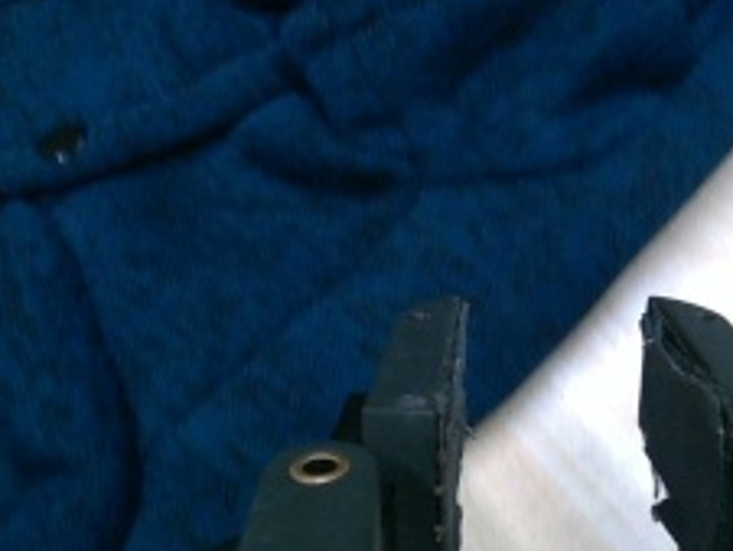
the spot at pixel (4, 396) camera range (millimetres) = 153
range to the spot at pixel (454, 285) (millimetres) = 156
camera-to-spot at pixel (184, 213) distance (millimetres) = 180
Euclidean the spot at pixel (262, 213)–the spot at pixel (672, 96) (millimetres) = 105
the spot at pixel (255, 151) depth (millimetres) = 186
camera depth of the spot at pixel (672, 96) (millimetres) = 168
range to the spot at pixel (402, 135) (millimetres) = 175
